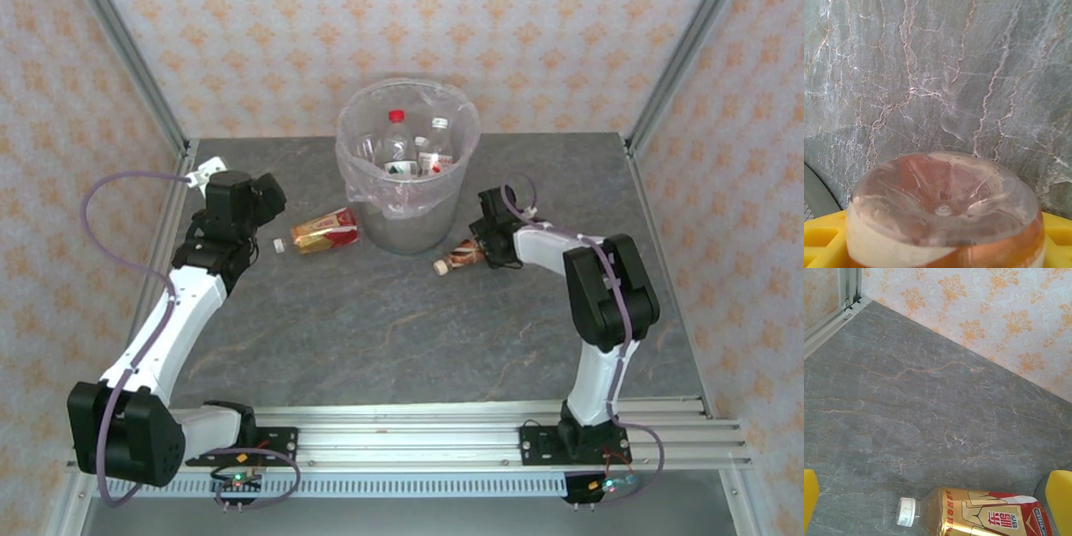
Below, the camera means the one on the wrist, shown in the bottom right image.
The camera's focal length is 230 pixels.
remaining stroke from the jaw tips to the gold-labelled bottle at pixel <979, 515> (centimeters) = 10.6
the gold-labelled bottle at pixel <979, 515> side-to-side offset from the jaws (centimeters; count right as positive) = +5.4
